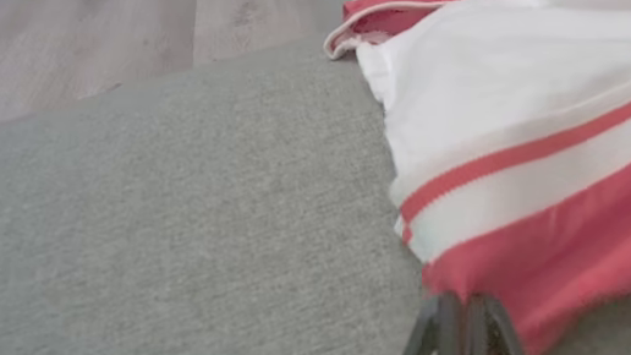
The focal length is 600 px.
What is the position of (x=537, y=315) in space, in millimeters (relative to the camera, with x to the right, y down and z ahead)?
(40, 25, 102)

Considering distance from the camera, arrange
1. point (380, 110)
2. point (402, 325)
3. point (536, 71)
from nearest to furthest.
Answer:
point (402, 325) → point (536, 71) → point (380, 110)

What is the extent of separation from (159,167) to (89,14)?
158.8cm

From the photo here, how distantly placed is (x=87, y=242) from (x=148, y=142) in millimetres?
53

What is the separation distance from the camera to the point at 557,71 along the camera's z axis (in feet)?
0.496

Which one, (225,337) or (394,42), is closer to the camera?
(225,337)

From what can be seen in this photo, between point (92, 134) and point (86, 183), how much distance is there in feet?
0.137

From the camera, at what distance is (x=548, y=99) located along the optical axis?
14.2 cm

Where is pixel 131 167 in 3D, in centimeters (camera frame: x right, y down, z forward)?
(-5.6, -0.2, 20.9)

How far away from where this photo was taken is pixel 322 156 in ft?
0.585

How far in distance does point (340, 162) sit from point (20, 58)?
1.514 meters

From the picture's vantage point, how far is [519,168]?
0.384 feet

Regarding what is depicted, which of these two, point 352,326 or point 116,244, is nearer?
point 352,326

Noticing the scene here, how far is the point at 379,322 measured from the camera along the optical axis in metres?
0.120

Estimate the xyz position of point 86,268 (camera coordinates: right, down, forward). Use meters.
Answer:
(-0.057, 0.024, 0.166)

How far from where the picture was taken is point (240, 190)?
6.89 inches

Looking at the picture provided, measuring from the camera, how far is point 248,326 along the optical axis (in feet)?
0.427

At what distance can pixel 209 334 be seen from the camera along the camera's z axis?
0.132m

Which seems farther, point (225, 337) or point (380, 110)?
point (380, 110)

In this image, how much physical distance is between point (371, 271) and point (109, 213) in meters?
0.088

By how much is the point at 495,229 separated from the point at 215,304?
6.6 centimetres

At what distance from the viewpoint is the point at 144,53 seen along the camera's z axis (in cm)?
137.9

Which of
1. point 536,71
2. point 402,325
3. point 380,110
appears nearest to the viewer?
point 402,325
